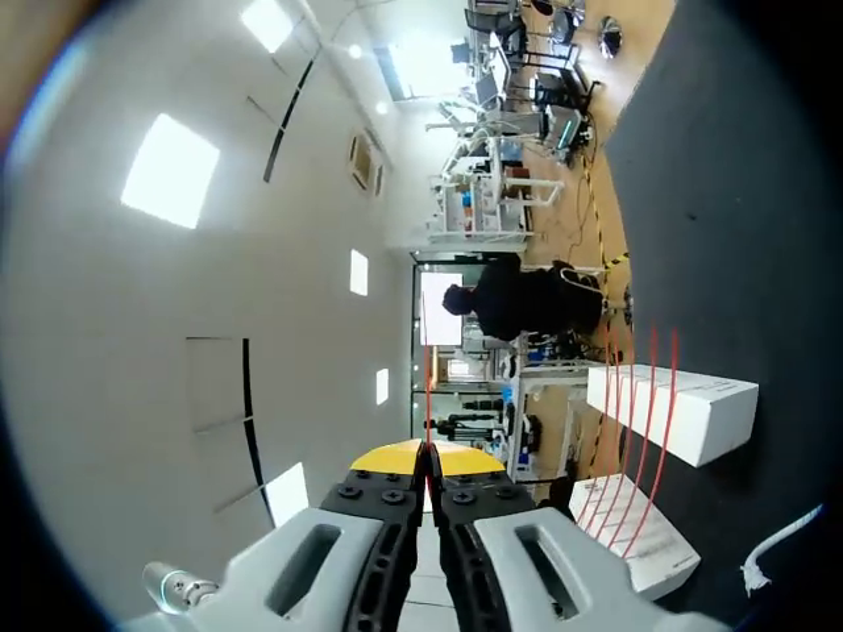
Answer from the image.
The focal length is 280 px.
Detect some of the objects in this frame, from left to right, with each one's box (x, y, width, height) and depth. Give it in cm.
- white metal workbench: [427, 174, 106, 77]; 439.7 cm
- computer monitor: [474, 74, 27, 35]; 160.9 cm
- white metal workbench: [507, 334, 94, 147]; 181.4 cm
- black office chair: [552, 259, 51, 75]; 124.1 cm

